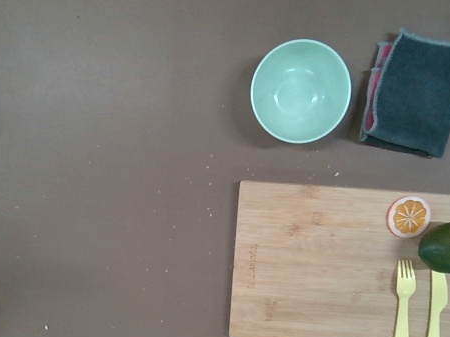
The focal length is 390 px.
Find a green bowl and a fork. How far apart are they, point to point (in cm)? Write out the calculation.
Green bowl: pixel (301, 84), depth ≈ 49.4 cm
Fork: pixel (405, 281), depth ≈ 53.4 cm
Difference across the image ≈ 30.1 cm
Depth difference = 53.4 − 49.4 = 4.0 cm
Total distance = √(difference across the image² + depth difference²) = √(30.1² + 4.0²) = 30.4 cm
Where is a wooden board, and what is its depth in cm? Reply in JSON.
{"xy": [316, 254], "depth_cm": 54.5}
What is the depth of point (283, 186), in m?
0.53
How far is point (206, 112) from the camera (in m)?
0.53
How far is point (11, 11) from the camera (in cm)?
51.4
